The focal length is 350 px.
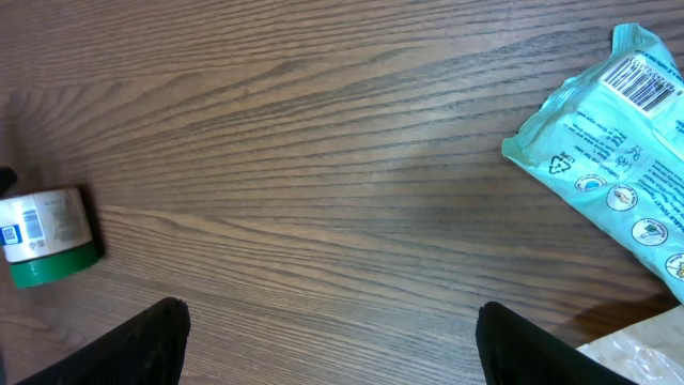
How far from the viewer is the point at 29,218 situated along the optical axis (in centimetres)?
30.3

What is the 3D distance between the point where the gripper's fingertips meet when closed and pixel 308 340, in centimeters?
20.4

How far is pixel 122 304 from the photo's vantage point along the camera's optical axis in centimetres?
36.9

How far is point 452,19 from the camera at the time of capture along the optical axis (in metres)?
0.197

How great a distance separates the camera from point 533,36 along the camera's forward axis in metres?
0.183

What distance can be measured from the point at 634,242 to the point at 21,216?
17.36 inches

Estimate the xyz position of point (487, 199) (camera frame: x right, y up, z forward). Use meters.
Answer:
(0.089, -0.005, 0.207)

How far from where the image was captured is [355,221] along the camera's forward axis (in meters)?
0.243

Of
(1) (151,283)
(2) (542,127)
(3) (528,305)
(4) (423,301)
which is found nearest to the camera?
(2) (542,127)

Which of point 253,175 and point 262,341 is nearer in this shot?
point 253,175

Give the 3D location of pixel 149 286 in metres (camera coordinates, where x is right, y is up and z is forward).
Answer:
(-0.191, -0.095, 0.346)

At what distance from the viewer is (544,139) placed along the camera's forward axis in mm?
172

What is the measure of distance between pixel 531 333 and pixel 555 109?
0.471 ft

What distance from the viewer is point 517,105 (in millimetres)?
192

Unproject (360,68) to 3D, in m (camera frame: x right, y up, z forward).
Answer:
(0.014, 0.079, 0.223)

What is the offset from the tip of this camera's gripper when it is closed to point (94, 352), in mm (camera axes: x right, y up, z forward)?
(-45, 5, -31)

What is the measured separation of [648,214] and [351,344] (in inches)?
7.89

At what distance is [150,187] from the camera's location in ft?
1.050

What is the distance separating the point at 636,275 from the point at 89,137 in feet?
1.471

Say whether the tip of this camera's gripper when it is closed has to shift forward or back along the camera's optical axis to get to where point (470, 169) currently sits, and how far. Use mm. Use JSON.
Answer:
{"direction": "forward", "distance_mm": 113}

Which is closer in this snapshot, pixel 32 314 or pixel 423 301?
pixel 423 301

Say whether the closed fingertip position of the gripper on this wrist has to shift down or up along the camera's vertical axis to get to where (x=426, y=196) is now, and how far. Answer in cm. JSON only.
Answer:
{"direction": "up", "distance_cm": 3.2}

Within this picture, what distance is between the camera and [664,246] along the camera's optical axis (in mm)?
156

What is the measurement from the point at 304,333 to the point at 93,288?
0.882 feet

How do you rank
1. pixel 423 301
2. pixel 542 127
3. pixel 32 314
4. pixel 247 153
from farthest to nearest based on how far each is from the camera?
pixel 32 314 → pixel 247 153 → pixel 423 301 → pixel 542 127

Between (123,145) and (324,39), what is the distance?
8.80 inches

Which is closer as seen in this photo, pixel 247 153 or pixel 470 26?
pixel 470 26
